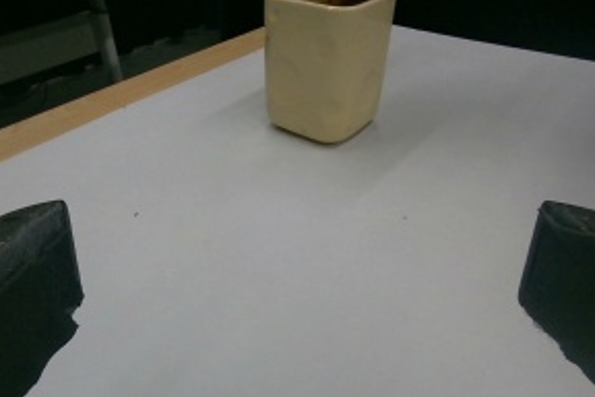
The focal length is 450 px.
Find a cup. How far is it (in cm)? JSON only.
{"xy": [329, 58], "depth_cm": 32.9}
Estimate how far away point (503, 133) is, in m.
0.397
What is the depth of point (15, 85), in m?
1.839
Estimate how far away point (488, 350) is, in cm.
22.7
